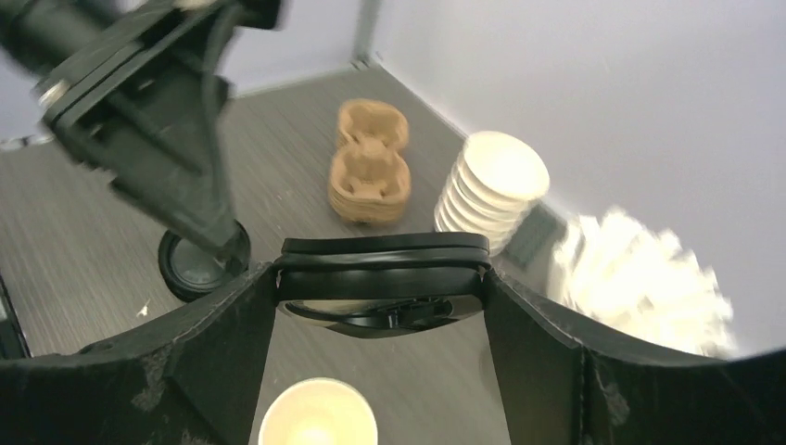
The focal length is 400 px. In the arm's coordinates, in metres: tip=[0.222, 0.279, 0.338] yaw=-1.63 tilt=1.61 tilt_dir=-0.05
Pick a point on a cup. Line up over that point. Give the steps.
Cup: at (320, 414)
Where the gripper would land: (379, 276)
Error right in the picture ~ -0.007 m
Error up in the picture ~ 0.021 m, ignoring height (the point only appears below the landing spot because of the viewpoint)
Picture right, in the arm's axes = (cos(yaw), sin(yaw)) = (cos(-1.63), sin(-1.63)) = (-0.059, -0.998)
Picture up, in the arm's axes = (-sin(yaw), cos(yaw)) = (0.998, -0.059)
Move = error right * picture right + error up * picture up = -0.007 * (-0.059, -0.998) + 0.021 * (0.998, -0.059) = (0.021, 0.006) m
New position = tip + move = (0.222, 0.279) + (0.021, 0.006) = (0.243, 0.285) m
Distance to move = sqrt(0.021**2 + 0.006**2) = 0.022 m
Lined up before moving (within 0.02 m)? 0.022 >= 0.02, so no
